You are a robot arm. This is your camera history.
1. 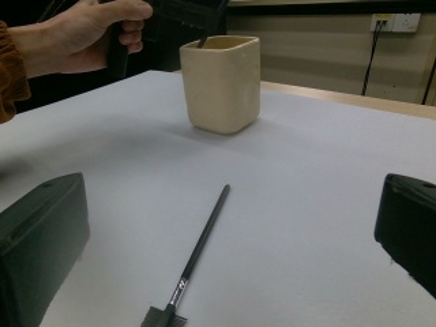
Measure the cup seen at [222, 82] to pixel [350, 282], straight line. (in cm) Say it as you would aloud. twenty-four centimetres
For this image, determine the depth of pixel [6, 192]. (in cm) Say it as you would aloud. thirty-one centimetres
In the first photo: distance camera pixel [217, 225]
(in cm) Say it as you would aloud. twenty-five centimetres
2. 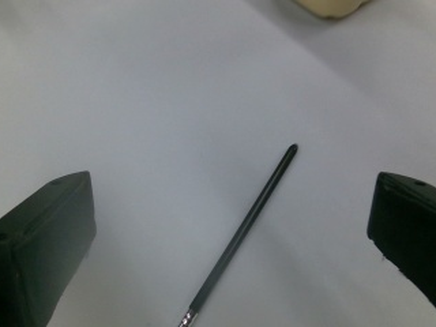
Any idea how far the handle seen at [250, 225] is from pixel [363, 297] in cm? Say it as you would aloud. seven centimetres
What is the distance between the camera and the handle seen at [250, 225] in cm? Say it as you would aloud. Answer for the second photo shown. seventeen centimetres
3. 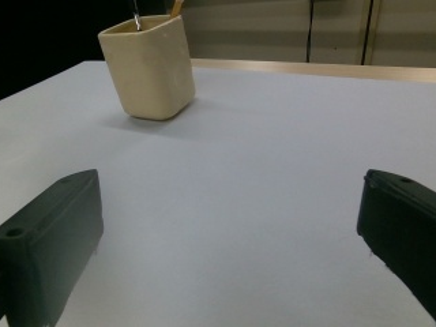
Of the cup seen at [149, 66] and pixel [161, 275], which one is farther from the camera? the cup seen at [149, 66]
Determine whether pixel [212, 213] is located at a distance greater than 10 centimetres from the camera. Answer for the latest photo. yes
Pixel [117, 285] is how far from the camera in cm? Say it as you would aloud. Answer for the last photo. nineteen centimetres
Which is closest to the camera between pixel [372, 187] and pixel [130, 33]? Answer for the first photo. pixel [372, 187]
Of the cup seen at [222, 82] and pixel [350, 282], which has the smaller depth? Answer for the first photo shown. pixel [350, 282]
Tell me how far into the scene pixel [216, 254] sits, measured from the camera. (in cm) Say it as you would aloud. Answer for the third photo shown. twenty centimetres
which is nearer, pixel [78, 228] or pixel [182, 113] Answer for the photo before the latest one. pixel [78, 228]
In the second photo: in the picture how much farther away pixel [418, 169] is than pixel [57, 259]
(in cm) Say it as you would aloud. eleven centimetres
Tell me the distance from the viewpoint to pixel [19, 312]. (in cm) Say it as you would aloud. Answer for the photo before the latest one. six centimetres
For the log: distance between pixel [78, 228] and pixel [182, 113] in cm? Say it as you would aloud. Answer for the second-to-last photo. fourteen centimetres
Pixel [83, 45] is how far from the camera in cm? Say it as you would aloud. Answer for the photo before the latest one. twenty-four centimetres
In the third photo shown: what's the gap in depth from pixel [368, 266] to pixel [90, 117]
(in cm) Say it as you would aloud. twenty-three centimetres
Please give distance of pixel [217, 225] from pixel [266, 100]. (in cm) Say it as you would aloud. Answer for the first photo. thirty centimetres
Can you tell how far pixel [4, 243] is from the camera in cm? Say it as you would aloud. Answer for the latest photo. six centimetres
